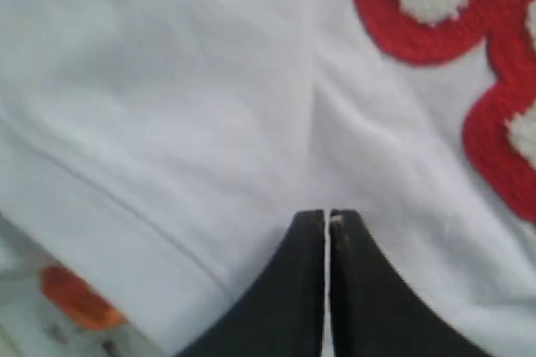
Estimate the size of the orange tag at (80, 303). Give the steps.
Physical size ~ 2.6 cm
Edges: (42, 270), (109, 327)
Size in pixels = sqrt((109 - 42)**2 + (327 - 270)**2) = 88 px
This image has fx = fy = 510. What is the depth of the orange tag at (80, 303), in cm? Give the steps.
Depth = focal length * physical size / size in pixels = 510 * 2.6 / 88 = 15.1 cm
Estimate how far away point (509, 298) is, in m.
0.150
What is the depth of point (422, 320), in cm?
7.3
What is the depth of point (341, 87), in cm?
14.2
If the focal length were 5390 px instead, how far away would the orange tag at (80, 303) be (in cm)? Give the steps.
Depth = focal length * physical size / size in pixels = 5390 * 2.6 / 88 = 159.2 cm
